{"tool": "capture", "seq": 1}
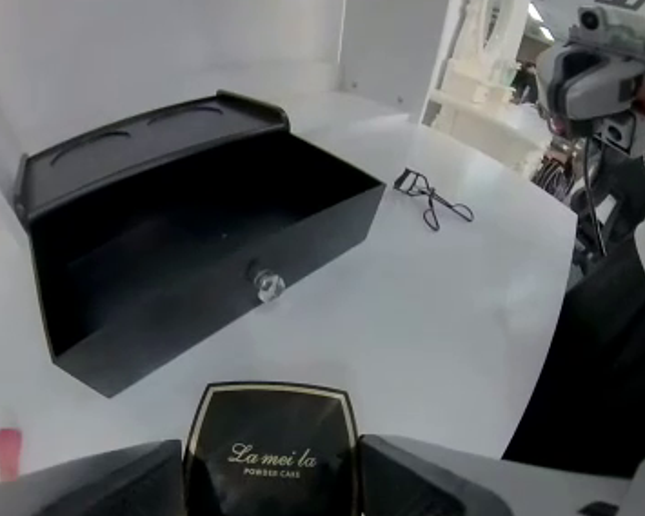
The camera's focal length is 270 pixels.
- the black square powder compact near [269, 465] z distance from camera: 7.6 centimeters
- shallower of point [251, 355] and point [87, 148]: point [251, 355]
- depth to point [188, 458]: 7.2 centimeters
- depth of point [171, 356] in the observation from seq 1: 14.2 centimeters
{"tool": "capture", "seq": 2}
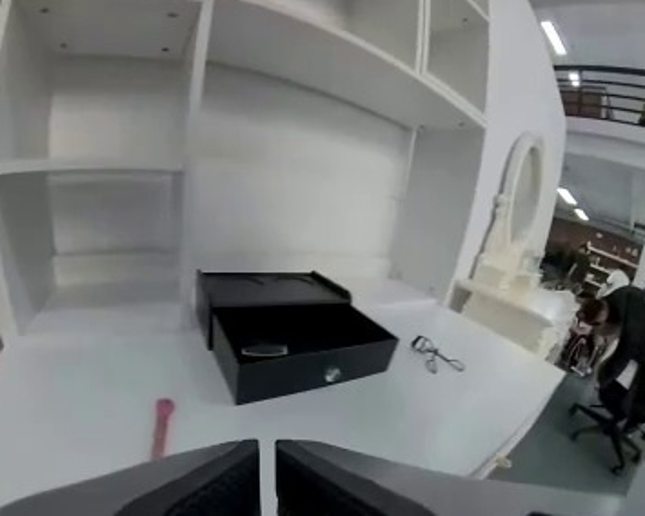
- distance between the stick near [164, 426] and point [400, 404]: 27.8 centimeters
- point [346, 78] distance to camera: 57.5 centimeters
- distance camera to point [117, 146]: 44.6 centimeters
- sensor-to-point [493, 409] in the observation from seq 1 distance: 15.5 centimeters
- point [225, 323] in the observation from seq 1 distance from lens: 16.7 centimeters
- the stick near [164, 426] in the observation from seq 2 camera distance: 19.8 centimeters
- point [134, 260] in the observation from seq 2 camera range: 50.3 centimeters
